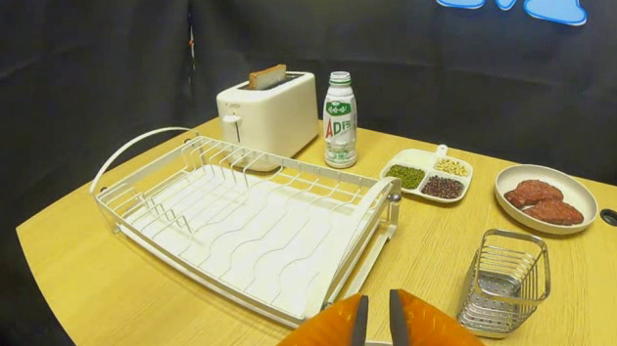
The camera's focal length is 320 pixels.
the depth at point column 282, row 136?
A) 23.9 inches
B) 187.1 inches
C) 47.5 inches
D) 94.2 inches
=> A
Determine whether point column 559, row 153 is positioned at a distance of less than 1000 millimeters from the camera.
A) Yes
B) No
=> A
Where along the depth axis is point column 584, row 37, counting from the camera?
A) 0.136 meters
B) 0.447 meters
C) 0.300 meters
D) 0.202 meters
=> B
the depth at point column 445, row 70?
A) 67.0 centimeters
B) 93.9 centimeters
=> A
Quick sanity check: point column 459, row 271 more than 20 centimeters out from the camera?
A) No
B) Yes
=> B
